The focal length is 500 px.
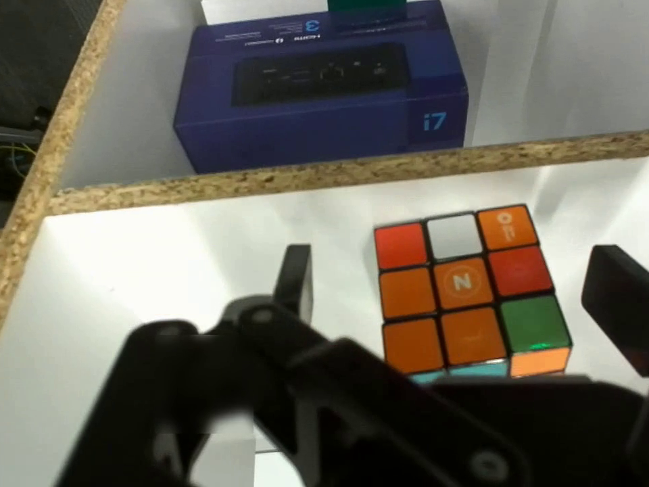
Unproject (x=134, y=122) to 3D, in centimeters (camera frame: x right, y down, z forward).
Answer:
(-9.4, -6.1, 25.8)

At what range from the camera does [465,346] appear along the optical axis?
152 mm

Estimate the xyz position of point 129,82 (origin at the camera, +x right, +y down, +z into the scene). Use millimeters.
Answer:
(-98, -81, 259)

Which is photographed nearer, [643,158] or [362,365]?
[362,365]

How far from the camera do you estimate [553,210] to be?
177mm

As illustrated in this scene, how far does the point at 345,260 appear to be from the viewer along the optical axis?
20.0 centimetres

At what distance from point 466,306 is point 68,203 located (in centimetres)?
14.4

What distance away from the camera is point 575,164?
0.161 meters

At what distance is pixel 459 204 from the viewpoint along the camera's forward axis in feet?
0.578

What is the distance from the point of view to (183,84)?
325 mm

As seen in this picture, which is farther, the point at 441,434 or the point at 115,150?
the point at 115,150

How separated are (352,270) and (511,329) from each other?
72 mm

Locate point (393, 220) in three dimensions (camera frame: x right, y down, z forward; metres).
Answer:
(0.026, -0.008, 0.182)

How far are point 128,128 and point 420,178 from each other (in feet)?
0.512

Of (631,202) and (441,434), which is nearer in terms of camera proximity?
(441,434)

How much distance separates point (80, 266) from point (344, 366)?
148mm

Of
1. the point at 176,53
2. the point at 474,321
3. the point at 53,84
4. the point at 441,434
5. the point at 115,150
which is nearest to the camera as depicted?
the point at 441,434

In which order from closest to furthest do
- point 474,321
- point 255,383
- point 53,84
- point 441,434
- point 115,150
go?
1. point 441,434
2. point 255,383
3. point 474,321
4. point 115,150
5. point 53,84

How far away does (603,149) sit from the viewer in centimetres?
16.2

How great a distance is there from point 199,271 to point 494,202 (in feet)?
0.390

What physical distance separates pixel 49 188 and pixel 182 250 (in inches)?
2.05

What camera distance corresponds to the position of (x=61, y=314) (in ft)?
0.634

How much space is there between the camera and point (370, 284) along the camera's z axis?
0.693ft
